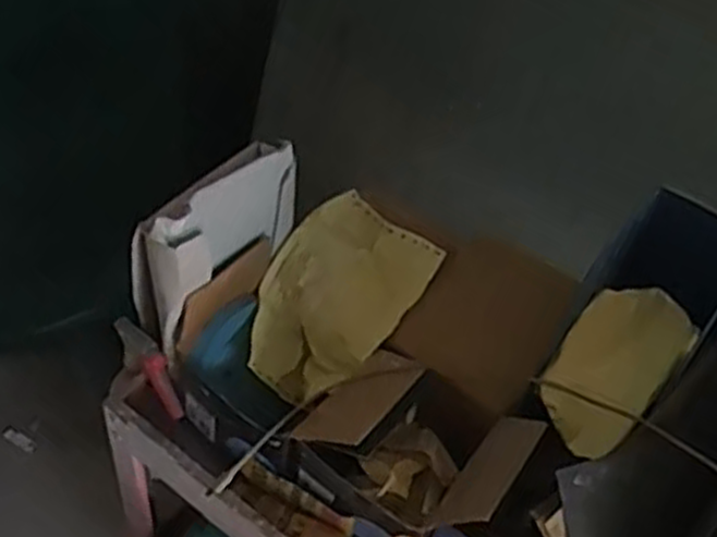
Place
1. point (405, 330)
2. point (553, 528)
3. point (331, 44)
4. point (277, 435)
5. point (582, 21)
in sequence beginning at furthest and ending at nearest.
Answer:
1. point (331, 44)
2. point (582, 21)
3. point (405, 330)
4. point (277, 435)
5. point (553, 528)

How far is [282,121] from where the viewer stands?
1236mm

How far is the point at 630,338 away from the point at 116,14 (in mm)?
1090

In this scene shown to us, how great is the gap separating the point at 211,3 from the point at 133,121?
25.1 cm

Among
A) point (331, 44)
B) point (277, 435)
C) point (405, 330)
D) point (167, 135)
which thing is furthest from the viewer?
point (167, 135)

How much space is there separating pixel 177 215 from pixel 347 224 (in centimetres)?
19.2

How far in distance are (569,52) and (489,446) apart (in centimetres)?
58.1

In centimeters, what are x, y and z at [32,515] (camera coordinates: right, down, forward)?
(-62.4, 47.3, 164.1)

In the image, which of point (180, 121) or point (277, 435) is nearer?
point (277, 435)

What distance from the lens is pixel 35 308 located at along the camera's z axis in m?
1.552

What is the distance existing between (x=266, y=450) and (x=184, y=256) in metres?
0.178

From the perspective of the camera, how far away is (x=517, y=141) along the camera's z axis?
113.1cm

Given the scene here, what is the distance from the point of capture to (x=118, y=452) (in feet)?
2.709

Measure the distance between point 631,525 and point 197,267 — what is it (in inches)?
15.32

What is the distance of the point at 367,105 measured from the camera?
1179 mm

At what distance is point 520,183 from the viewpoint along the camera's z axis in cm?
114.6

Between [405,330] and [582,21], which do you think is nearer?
[405,330]

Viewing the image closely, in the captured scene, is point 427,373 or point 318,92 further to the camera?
point 318,92

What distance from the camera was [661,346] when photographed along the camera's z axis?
2.289 ft

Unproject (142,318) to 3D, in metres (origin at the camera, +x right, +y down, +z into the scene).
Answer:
(-0.199, 0.046, 0.795)

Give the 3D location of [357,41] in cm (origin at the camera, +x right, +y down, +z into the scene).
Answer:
(-0.1, -30.2, 117.3)

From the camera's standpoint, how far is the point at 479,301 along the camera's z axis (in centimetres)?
85.1

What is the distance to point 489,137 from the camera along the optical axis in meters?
1.132
